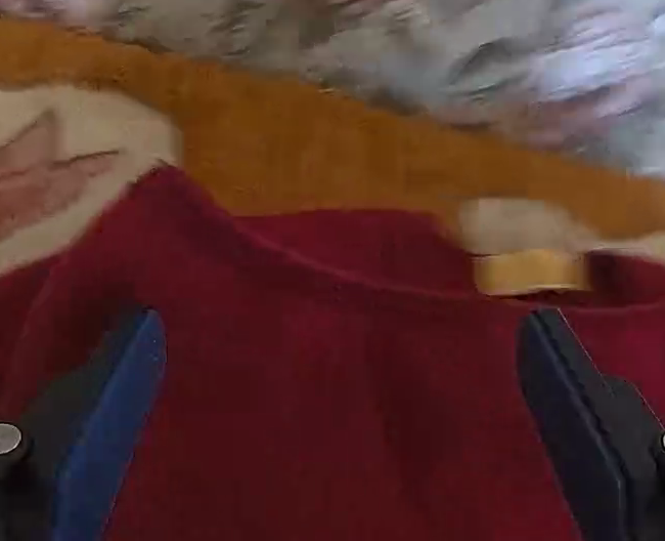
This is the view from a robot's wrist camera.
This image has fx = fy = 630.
Tell me how far into the scene the point at (84, 59) sits, measured from the camera. [cm] Reply in plain English.
Answer: Looks like 24.7 cm.
Determine the distance from the point at (349, 29) to the point at (107, 143). [cm] Reply in plain English.
Answer: The distance is about 12.0 cm.
Which is farther away in this picture, the point at (107, 143) or the point at (496, 194)? Reply in plain English.
Answer: The point at (496, 194) lies farther out.
